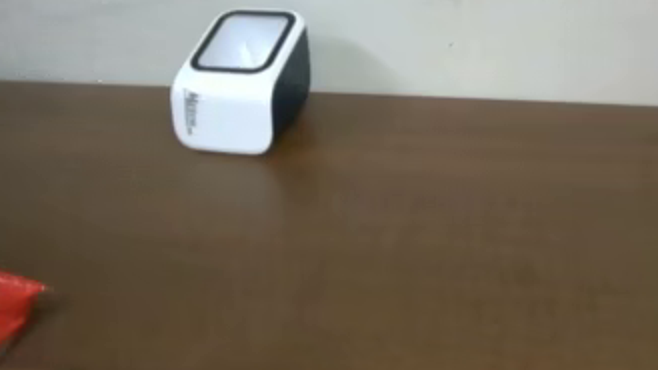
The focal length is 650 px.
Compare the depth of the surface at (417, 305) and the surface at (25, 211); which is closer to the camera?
The surface at (417, 305) is nearer the lens.

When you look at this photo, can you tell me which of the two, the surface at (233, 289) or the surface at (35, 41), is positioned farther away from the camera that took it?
The surface at (35, 41) is deeper.

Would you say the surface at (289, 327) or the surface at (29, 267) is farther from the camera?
I'd go with the surface at (29, 267).

